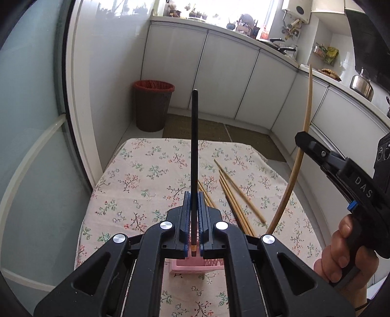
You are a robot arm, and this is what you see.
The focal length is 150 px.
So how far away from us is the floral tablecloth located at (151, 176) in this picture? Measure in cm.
Looks like 37.2 centimeters.
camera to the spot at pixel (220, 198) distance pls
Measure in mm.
Maybe 370 millimeters.
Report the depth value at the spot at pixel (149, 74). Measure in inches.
The spot at pixel (149, 74) sits about 37.0 inches away.
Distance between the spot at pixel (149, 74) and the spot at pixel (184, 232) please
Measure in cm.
The distance is about 113.5 centimeters.
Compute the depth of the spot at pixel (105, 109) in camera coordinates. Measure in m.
Close to 0.542 meters.
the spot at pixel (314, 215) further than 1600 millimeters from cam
no
